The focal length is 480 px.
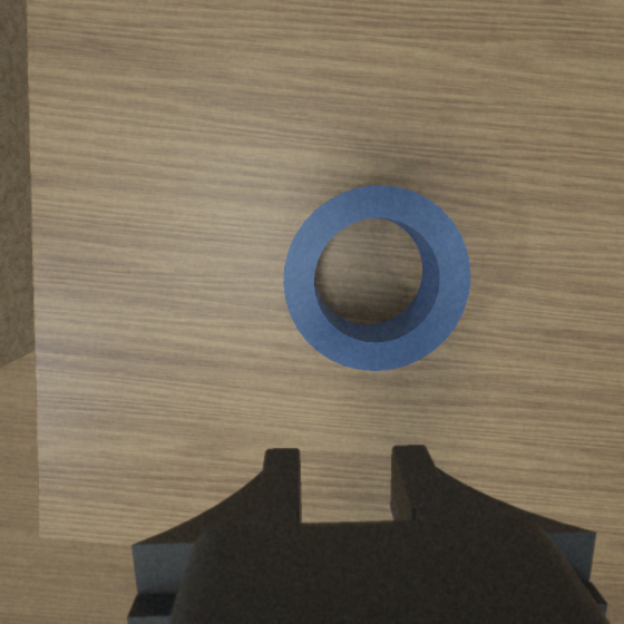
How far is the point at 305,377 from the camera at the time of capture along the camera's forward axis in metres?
0.354

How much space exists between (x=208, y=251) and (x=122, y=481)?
19.3 centimetres

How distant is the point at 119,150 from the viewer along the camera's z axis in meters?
0.322

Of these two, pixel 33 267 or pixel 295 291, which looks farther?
pixel 33 267

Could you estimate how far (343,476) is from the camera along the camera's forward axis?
371mm

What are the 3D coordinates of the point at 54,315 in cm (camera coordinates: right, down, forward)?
(-18.5, 0.3, 34.6)

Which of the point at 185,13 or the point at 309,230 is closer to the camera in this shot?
the point at 309,230

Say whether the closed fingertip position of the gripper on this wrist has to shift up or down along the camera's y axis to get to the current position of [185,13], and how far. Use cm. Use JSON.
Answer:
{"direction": "up", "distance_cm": 23.5}

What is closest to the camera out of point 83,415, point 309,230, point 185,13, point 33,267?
point 309,230

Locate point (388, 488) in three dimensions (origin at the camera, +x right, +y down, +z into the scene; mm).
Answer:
(59, 137, 373)

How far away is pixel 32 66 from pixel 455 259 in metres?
0.296

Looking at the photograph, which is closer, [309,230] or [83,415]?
[309,230]

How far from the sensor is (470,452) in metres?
0.366

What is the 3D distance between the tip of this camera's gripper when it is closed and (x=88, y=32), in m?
0.323

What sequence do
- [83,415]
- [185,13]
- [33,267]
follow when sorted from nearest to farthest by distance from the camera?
1. [185,13]
2. [33,267]
3. [83,415]

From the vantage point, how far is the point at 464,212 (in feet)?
1.081

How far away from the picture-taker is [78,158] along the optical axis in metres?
0.324

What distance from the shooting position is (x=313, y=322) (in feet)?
0.973

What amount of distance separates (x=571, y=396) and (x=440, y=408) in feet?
0.316

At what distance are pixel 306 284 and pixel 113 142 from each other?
0.165 meters

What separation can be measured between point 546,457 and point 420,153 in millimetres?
245

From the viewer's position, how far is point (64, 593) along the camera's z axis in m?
1.326

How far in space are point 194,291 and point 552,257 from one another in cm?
25.2

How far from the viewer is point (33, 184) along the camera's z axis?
0.327 metres

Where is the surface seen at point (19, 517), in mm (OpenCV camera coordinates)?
(-777, 546, 1279)

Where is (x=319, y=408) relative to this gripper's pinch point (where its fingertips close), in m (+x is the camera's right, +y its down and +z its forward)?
(-0.004, 0.026, 0.227)
